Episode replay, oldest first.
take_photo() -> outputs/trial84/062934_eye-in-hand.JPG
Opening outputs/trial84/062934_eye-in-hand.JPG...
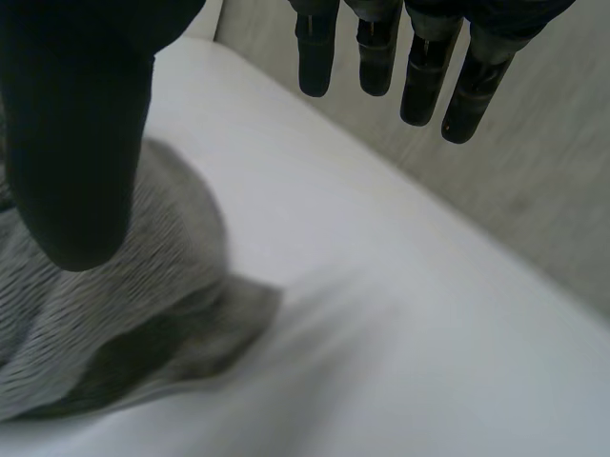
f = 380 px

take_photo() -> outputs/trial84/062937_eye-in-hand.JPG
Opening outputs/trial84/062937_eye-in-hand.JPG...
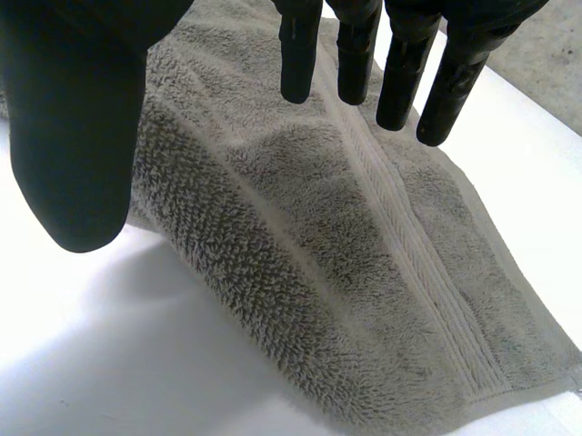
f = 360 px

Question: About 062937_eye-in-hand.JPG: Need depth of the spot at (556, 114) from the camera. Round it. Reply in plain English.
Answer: Its depth is about 58 centimetres.

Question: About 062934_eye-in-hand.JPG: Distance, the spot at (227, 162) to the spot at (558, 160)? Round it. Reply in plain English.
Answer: roughly 49 centimetres

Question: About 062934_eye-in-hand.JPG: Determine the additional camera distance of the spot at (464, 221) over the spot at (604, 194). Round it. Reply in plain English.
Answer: The spot at (464, 221) is 13 centimetres farther back.

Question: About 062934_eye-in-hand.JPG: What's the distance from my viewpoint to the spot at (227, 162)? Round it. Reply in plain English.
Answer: About 53 centimetres from the camera.

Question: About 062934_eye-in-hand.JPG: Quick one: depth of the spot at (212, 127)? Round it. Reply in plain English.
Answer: 59 centimetres.

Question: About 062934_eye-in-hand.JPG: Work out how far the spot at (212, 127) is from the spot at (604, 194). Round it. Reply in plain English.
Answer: 58 centimetres or so.

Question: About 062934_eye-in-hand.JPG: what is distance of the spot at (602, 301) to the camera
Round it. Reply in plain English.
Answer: Around 55 centimetres.

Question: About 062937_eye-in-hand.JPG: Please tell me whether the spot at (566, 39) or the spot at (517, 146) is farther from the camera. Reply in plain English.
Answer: the spot at (566, 39)

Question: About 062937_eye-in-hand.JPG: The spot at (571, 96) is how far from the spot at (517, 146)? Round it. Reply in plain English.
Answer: Close to 21 centimetres.

